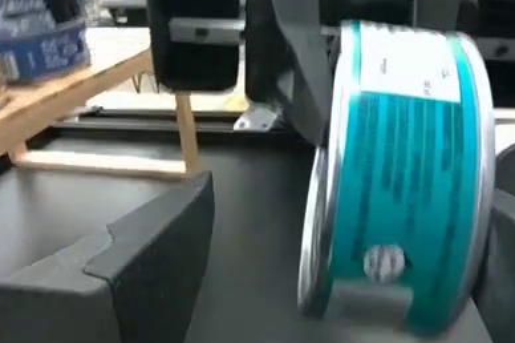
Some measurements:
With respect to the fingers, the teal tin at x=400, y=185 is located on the right.
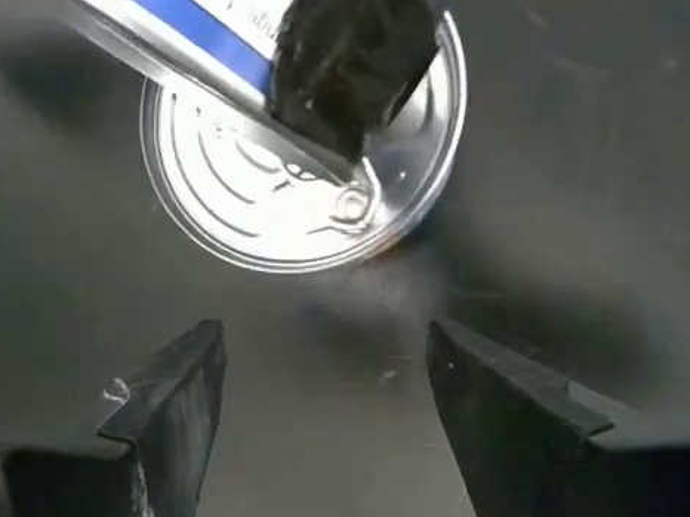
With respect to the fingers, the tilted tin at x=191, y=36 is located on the left.
